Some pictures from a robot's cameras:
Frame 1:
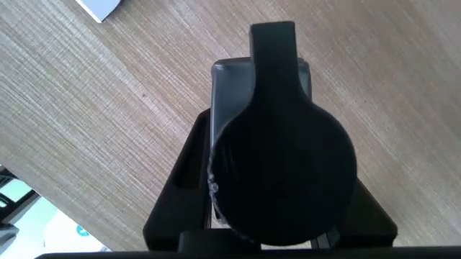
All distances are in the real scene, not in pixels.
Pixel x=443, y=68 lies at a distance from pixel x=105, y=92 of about 34.5 centimetres.
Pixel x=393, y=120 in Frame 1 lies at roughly 25.2 centimetres from the camera.
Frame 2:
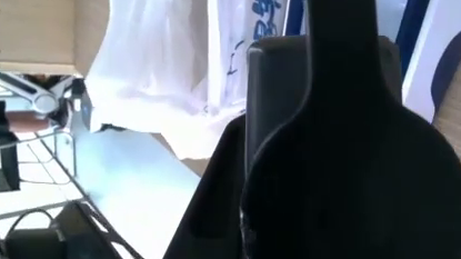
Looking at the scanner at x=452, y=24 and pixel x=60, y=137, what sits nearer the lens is the scanner at x=452, y=24.
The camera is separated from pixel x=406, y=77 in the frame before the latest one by 24.9 centimetres.
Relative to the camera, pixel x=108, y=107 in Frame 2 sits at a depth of 35.5 centimetres.
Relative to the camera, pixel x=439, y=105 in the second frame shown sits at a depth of 22.2 centimetres.
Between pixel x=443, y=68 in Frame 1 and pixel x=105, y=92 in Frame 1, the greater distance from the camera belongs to pixel x=443, y=68 in Frame 1.
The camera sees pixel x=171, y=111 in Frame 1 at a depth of 21.7 centimetres.
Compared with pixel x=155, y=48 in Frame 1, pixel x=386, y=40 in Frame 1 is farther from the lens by 3.2 centimetres.
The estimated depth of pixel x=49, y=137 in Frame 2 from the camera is 304.9 centimetres.
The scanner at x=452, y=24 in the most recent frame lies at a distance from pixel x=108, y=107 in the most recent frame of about 28.9 centimetres.
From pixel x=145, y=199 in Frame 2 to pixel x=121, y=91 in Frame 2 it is 186.2 centimetres.
